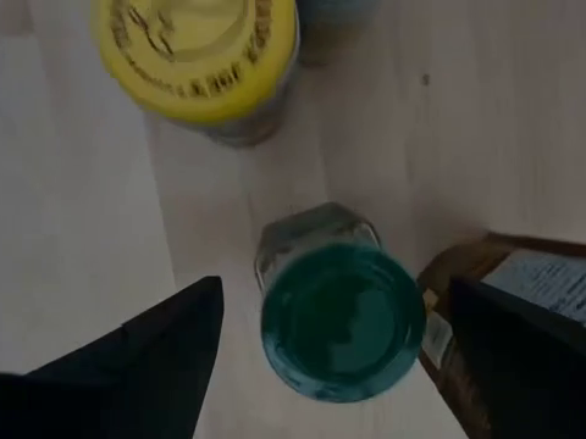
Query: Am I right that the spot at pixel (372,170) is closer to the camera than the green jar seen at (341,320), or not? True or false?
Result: False
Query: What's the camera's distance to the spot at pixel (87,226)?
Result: 20.4 centimetres or so.
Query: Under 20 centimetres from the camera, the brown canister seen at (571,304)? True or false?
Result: True
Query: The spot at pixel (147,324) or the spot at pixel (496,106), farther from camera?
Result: The spot at pixel (496,106) sits farther back.
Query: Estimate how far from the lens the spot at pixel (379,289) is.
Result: Somewhere near 10.3 centimetres.
